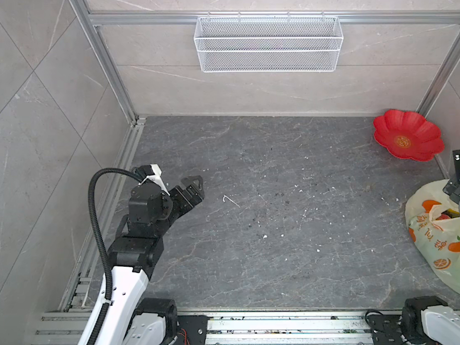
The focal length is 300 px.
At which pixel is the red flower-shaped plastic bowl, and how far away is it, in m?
(405, 134), 1.168 m
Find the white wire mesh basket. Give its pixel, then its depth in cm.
(286, 47), 95.7 cm
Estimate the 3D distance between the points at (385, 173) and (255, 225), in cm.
49.6
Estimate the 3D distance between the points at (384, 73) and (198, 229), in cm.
84.6
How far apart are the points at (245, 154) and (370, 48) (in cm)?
57.4
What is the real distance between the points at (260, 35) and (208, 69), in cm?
21.0
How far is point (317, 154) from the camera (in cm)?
111.5
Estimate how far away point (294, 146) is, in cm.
113.3
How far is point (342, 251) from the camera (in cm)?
88.6
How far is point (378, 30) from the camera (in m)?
0.989
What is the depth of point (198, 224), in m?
0.938
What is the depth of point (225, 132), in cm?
118.0
